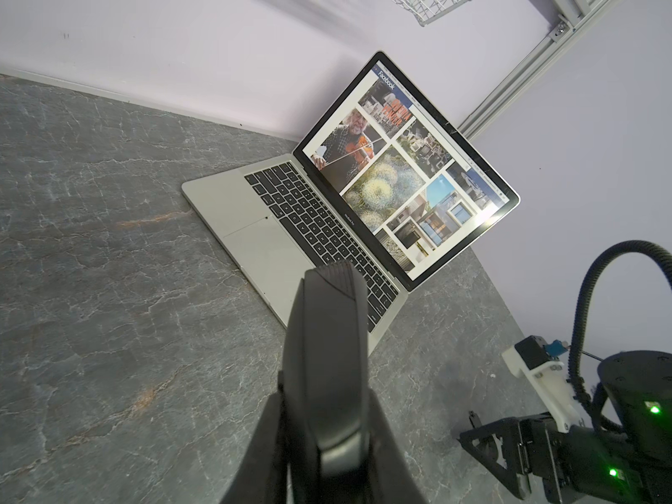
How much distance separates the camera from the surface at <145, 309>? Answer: I'd estimate 25.9 cm.
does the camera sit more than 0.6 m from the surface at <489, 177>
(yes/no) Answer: no
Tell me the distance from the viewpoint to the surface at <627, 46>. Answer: 57.0 cm or so.
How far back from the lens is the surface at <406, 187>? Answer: I'd say 46.0 cm.
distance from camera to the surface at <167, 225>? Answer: It's about 31.2 cm away.
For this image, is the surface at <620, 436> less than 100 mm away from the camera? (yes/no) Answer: no
